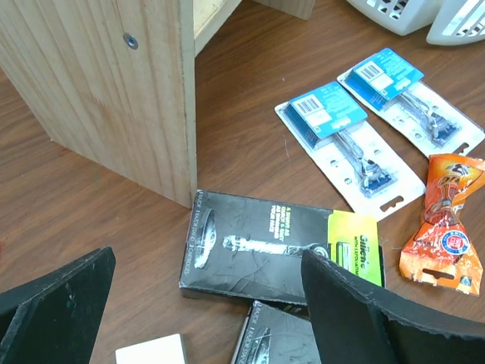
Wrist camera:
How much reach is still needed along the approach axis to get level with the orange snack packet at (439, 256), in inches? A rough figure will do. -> 4
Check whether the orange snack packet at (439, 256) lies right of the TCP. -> Yes
